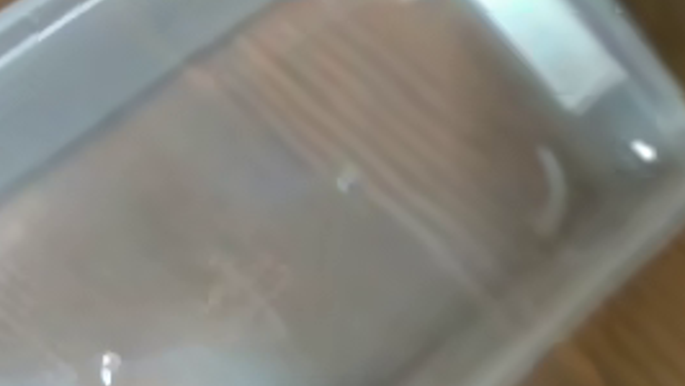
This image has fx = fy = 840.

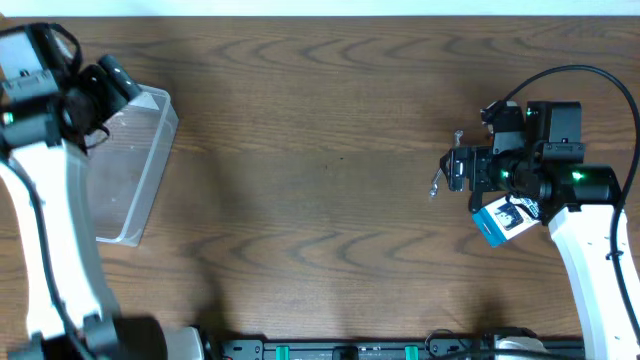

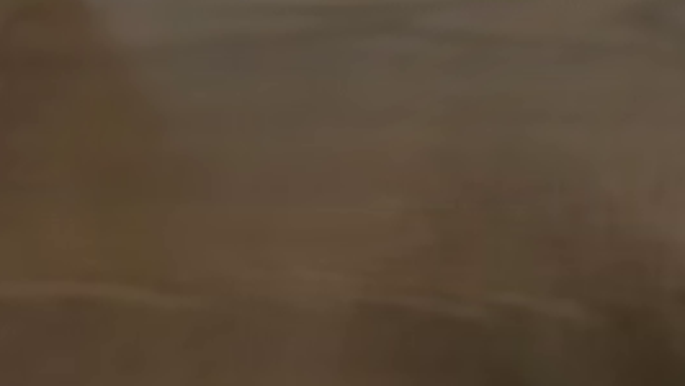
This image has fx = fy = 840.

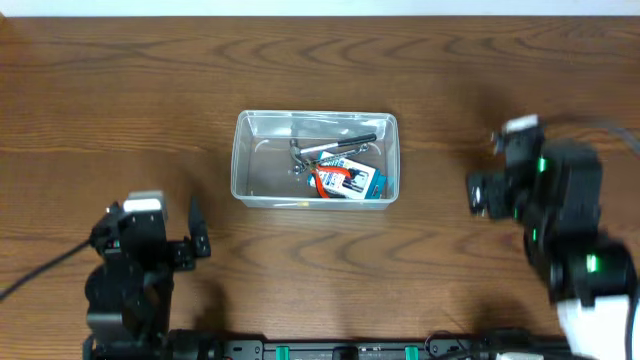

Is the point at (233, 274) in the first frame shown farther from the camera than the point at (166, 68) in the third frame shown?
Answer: No.
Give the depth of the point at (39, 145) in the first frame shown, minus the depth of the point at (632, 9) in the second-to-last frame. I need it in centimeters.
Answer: -19.1 centimetres.
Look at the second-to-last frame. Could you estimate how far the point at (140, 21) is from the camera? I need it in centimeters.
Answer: 70.7 centimetres.
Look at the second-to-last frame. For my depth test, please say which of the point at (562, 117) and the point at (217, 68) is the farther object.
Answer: The point at (217, 68).
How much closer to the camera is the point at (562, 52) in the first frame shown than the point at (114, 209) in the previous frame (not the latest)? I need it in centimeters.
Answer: 19.1 centimetres.
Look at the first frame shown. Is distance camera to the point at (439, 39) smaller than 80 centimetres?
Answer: Yes.
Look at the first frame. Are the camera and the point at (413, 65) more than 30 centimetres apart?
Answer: Yes.
